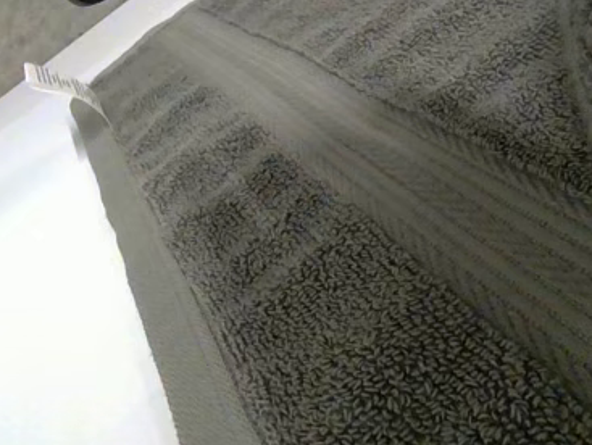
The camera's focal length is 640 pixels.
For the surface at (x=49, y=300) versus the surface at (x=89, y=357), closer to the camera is the surface at (x=89, y=357).
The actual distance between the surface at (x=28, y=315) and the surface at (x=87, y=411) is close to 0.08m.
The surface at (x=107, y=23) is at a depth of 0.62m.
